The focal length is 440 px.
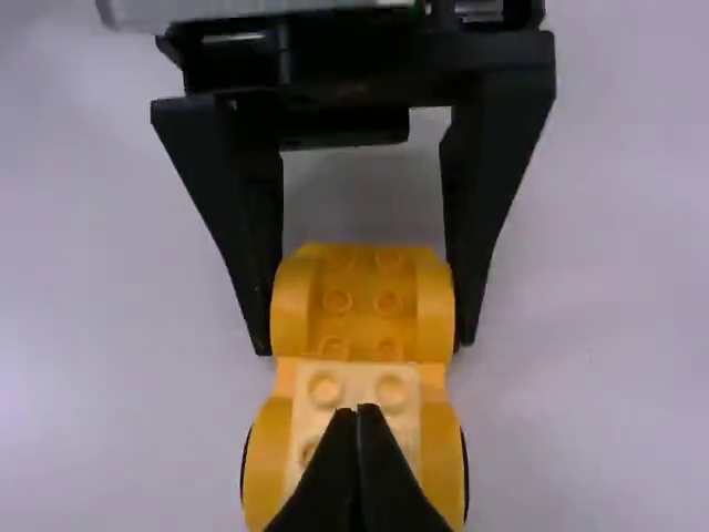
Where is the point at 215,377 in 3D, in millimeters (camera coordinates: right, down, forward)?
(-49, 37, 151)

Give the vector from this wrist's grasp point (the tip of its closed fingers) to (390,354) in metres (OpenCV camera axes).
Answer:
(0.010, -0.010, 0.033)

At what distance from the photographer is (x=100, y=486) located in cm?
13.7

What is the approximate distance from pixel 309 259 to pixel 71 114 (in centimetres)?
17.3

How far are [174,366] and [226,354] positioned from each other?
0.062 ft

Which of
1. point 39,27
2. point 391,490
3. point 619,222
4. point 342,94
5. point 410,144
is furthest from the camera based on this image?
point 39,27

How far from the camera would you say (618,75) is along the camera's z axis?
0.212m

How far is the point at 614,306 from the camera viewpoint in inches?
6.14

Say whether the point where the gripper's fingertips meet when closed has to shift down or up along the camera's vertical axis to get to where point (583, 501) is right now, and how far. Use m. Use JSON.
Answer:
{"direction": "down", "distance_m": 0.034}

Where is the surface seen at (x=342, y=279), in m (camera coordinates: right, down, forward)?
(-0.004, 0.003, 0.137)

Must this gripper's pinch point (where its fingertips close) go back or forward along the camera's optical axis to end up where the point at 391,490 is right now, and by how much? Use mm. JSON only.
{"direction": "back", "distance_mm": 36}

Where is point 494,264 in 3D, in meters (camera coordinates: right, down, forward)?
(0.053, -0.003, 0.167)

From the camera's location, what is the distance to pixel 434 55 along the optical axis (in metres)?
0.105

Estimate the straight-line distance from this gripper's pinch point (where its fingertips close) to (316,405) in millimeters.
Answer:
19

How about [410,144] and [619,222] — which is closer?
[619,222]

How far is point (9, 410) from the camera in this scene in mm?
150

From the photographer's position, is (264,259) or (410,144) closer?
(264,259)

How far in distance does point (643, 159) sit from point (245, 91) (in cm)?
17.0

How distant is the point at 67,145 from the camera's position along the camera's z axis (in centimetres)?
20.9

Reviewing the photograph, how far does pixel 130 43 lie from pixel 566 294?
0.862ft

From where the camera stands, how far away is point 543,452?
134 millimetres

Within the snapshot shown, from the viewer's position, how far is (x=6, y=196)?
0.196 meters

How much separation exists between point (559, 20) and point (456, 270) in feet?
0.625

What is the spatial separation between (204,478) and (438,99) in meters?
0.136

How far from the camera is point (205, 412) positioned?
0.146 meters

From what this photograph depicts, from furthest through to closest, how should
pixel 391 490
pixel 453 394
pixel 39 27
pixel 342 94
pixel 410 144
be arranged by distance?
pixel 39 27 > pixel 410 144 > pixel 453 394 > pixel 342 94 > pixel 391 490

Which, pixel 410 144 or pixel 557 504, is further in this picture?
pixel 410 144
